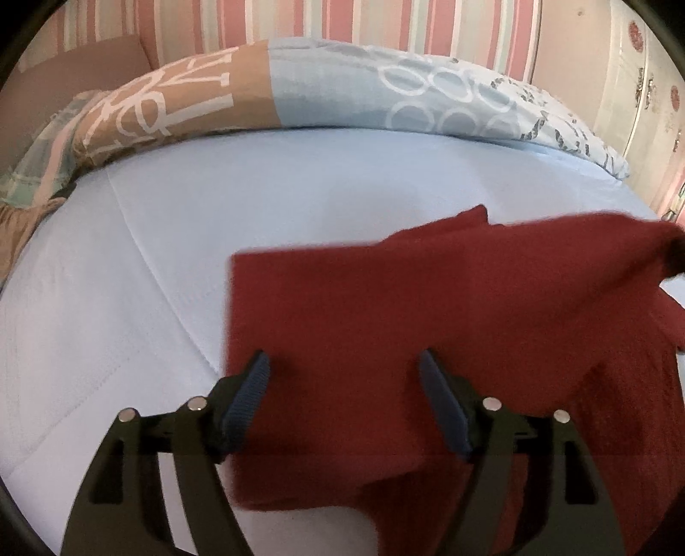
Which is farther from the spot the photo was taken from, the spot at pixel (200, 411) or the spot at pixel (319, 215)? The spot at pixel (319, 215).
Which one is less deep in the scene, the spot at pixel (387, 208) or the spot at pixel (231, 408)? The spot at pixel (231, 408).
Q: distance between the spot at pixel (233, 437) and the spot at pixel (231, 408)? 0.4 inches.
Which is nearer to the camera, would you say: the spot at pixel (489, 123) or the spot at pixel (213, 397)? The spot at pixel (213, 397).
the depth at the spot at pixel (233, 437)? 2.7 inches.
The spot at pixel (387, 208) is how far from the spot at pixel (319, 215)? 2.7 inches.
